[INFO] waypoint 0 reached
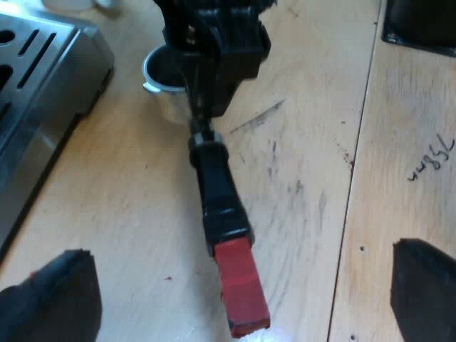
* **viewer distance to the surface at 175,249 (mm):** 339
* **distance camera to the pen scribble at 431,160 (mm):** 396
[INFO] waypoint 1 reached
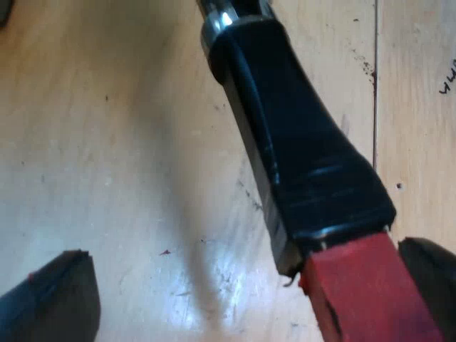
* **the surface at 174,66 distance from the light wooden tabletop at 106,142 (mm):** 69
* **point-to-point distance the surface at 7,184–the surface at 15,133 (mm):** 32
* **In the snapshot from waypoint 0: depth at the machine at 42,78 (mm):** 347
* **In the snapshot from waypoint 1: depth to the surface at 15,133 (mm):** 254
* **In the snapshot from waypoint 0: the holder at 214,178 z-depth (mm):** 255
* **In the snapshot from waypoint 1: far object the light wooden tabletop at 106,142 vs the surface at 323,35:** surface at 323,35
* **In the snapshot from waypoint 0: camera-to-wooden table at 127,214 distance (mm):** 353
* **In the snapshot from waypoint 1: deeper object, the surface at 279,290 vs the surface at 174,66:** surface at 174,66
